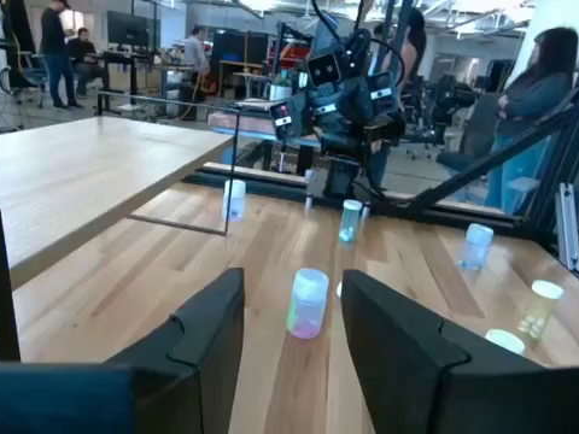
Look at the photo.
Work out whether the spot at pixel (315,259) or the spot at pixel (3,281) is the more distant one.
spot at pixel (315,259)

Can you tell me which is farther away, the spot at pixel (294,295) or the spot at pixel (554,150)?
spot at pixel (554,150)

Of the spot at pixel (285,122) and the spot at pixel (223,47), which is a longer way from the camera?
spot at pixel (223,47)

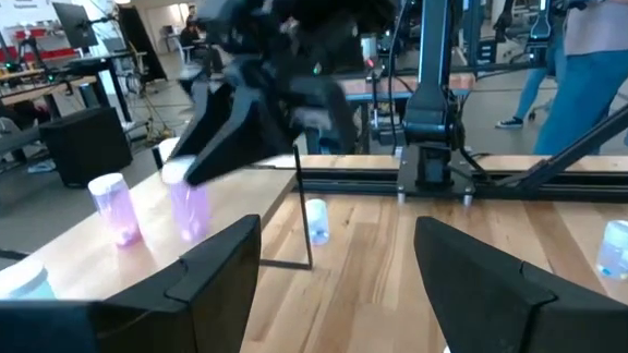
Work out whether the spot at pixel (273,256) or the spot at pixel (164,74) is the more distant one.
spot at pixel (164,74)

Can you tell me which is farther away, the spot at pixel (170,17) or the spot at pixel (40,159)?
spot at pixel (170,17)

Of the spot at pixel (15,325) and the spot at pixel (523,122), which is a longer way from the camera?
spot at pixel (523,122)

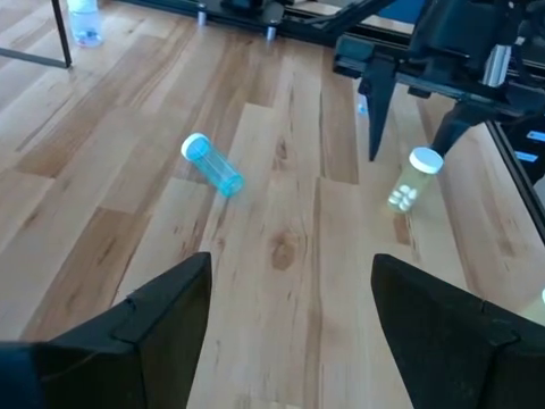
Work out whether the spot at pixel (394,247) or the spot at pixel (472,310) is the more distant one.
spot at pixel (394,247)

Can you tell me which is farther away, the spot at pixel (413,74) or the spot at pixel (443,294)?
spot at pixel (413,74)

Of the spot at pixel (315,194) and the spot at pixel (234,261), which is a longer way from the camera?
spot at pixel (315,194)

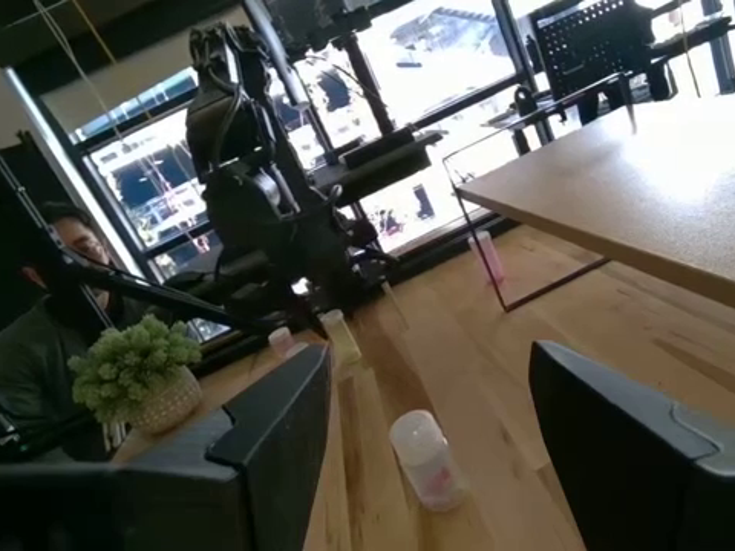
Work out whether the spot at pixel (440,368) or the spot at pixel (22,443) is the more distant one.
spot at pixel (22,443)

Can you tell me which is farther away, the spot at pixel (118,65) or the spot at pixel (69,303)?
spot at pixel (118,65)

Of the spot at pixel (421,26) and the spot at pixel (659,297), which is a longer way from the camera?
spot at pixel (421,26)

